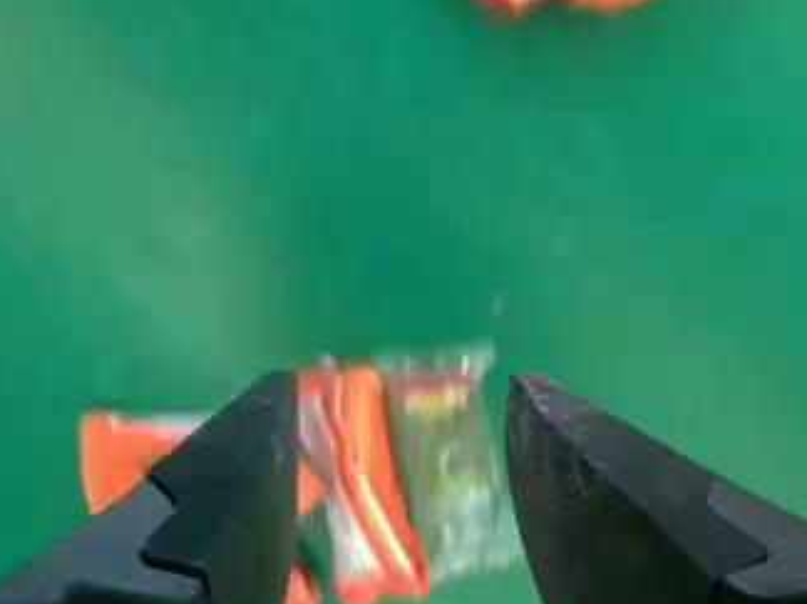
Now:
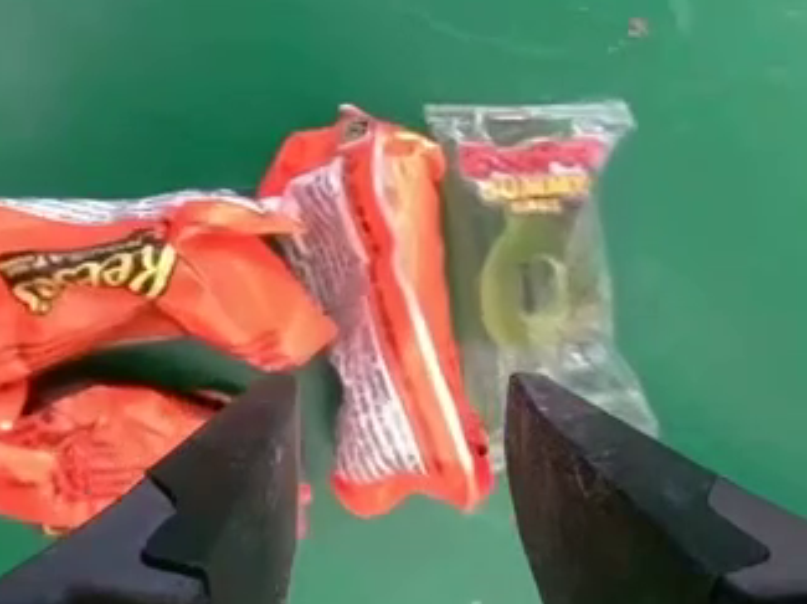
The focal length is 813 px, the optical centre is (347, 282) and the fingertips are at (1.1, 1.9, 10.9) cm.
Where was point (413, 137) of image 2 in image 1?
[364, 373]
